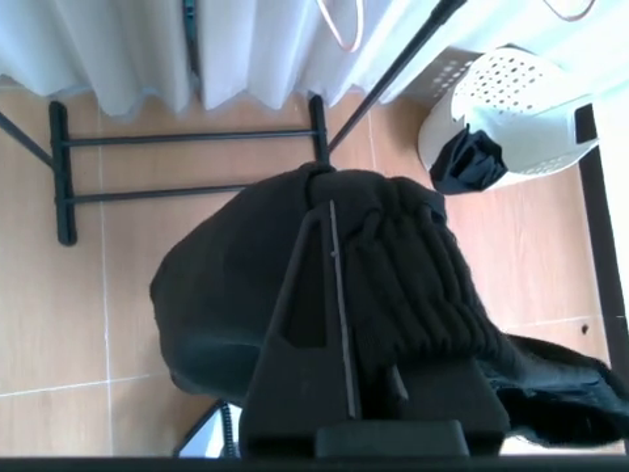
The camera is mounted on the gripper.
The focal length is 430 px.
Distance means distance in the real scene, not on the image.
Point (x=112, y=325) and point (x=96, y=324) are 0.040 m apart.
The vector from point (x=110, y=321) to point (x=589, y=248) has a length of 1.614 m.
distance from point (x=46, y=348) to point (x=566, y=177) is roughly 1.770 m
